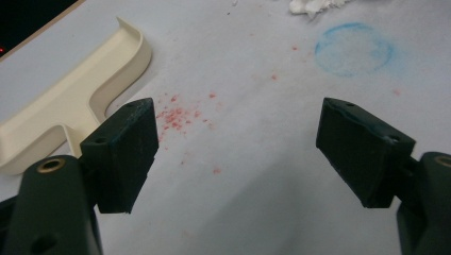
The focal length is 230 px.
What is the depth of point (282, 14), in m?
0.192
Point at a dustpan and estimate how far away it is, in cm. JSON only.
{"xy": [69, 101], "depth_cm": 22.5}
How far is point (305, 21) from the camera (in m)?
0.178
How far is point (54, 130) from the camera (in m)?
0.178
